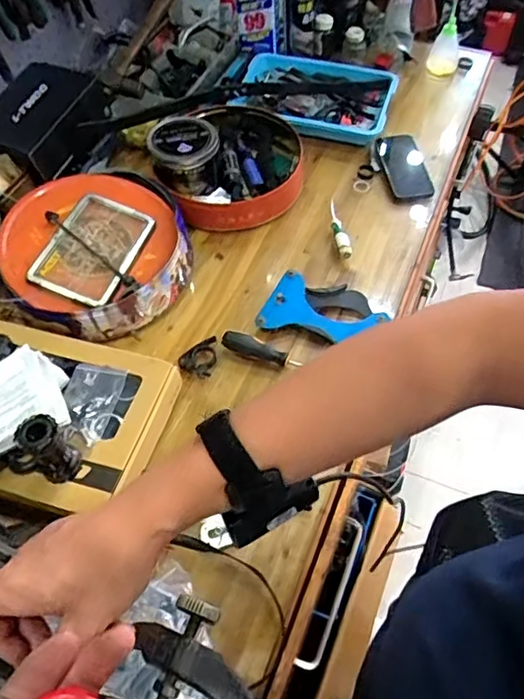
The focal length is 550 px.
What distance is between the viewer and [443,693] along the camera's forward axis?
1.015 feet

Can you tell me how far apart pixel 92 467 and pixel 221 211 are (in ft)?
1.578

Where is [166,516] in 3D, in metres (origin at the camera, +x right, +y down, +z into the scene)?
(-0.057, 0.100, 0.339)

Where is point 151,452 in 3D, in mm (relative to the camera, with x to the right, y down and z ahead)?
(-141, 131, 720)

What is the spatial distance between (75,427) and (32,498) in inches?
3.83

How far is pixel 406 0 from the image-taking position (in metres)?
1.200

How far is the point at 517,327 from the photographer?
313 mm

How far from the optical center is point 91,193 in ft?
2.959

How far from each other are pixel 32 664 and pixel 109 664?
3.1 cm

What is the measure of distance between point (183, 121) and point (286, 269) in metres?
0.331

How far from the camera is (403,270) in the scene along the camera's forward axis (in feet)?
3.194

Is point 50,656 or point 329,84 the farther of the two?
point 329,84

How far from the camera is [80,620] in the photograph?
1.116ft

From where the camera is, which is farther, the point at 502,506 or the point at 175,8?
the point at 175,8

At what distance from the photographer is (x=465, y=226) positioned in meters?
2.035

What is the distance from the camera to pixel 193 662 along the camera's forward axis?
12.32 inches

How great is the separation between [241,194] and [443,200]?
39.7cm

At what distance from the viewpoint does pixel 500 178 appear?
8.020ft

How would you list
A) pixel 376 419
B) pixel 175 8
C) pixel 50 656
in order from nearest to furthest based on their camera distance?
1. pixel 50 656
2. pixel 376 419
3. pixel 175 8

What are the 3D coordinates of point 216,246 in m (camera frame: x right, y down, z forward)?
(-0.080, -0.184, 0.974)

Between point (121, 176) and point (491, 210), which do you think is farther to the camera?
point (491, 210)

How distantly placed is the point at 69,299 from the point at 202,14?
766 millimetres

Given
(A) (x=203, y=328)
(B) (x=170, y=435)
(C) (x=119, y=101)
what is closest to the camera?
(B) (x=170, y=435)
